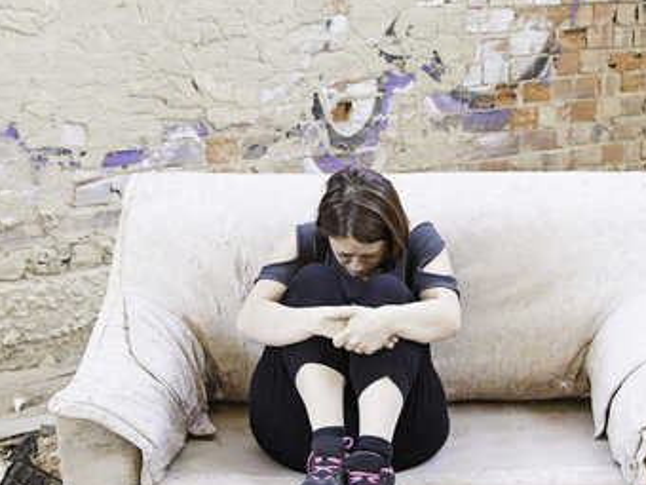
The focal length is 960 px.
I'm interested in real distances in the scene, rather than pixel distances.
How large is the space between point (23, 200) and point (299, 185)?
4.64 ft

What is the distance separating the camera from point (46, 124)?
12.7 ft

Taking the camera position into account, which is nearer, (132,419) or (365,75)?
(132,419)

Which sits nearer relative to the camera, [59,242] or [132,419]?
[132,419]

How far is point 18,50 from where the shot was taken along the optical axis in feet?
12.4

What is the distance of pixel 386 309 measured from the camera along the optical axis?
2.46 m

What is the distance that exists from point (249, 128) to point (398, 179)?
1.37m

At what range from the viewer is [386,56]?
4.52 metres

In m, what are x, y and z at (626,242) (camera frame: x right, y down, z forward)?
(0.93, 0.00, 2.93)

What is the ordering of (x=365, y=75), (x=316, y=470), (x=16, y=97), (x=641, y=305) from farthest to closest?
1. (x=365, y=75)
2. (x=16, y=97)
3. (x=641, y=305)
4. (x=316, y=470)

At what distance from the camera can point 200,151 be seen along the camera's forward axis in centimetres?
421

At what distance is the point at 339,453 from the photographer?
2.36 metres

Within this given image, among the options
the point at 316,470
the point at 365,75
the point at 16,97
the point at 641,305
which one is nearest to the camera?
the point at 316,470

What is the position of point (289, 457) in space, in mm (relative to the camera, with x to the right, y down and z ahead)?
(-89, 575, 2539)

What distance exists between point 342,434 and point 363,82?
2.41 metres

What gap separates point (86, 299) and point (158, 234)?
129 cm

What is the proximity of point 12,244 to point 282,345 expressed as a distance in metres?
1.85

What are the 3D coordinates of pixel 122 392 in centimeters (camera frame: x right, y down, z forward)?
(-53, 40, 253)

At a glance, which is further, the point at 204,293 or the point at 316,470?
the point at 204,293

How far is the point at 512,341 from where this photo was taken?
9.56ft

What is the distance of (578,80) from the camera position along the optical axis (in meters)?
5.04

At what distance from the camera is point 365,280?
8.67ft

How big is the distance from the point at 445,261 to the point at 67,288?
198cm
